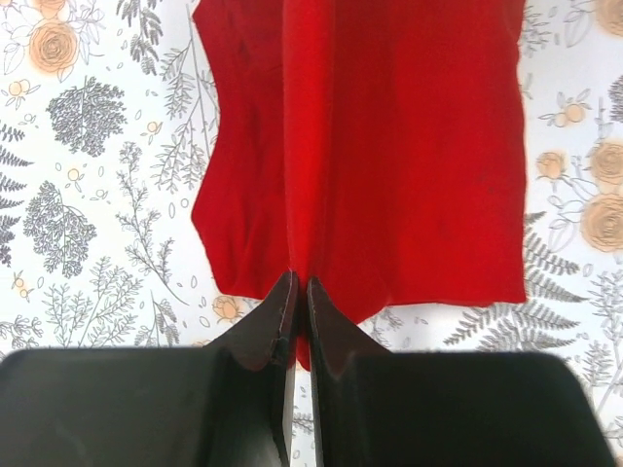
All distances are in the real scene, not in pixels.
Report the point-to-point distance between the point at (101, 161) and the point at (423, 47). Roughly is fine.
24 centimeters
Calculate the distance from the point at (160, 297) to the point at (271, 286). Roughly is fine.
9 centimeters
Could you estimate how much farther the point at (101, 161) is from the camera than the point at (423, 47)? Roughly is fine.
4 centimeters
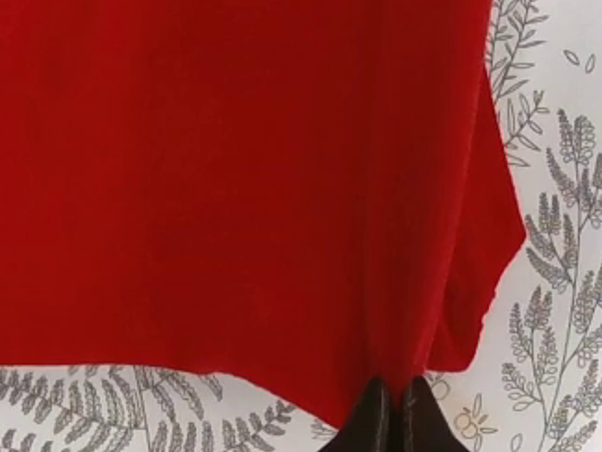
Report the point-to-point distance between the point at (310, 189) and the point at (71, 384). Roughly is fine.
9 centimeters
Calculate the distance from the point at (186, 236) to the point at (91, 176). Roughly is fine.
3 centimeters
